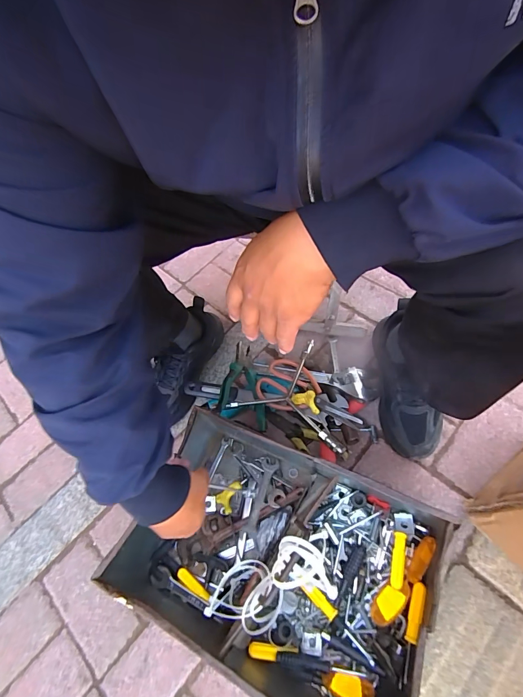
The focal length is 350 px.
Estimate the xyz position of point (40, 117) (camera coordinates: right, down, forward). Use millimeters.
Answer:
(-127, -133, 204)

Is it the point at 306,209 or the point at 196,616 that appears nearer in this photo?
the point at 306,209

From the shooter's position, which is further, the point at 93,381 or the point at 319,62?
the point at 93,381

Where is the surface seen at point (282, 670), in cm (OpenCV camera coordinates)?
(3.0, 45.2, 49.8)

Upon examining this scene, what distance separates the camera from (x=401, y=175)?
0.738ft

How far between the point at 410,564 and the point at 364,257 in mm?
478

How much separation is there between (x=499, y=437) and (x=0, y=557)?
0.935m

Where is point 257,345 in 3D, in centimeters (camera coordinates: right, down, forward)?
(-0.8, -0.6, 80.9)

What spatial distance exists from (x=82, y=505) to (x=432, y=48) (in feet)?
2.643

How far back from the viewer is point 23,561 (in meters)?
0.646

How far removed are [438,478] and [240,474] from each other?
1.146ft

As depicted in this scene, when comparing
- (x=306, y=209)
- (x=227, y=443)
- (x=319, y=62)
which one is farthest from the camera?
(x=227, y=443)

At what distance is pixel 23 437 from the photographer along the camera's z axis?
2.578ft

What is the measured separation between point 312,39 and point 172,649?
0.743 m

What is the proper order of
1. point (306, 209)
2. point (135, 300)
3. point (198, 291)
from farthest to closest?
point (198, 291) → point (135, 300) → point (306, 209)

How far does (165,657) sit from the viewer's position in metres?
0.543

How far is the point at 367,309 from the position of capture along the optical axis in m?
0.820

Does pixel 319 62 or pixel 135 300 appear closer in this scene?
pixel 319 62

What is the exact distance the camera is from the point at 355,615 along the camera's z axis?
51.6 cm

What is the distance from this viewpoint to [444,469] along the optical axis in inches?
24.49

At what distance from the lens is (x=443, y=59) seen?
0.169 m

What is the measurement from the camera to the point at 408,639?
1.549ft

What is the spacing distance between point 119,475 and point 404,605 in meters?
0.440
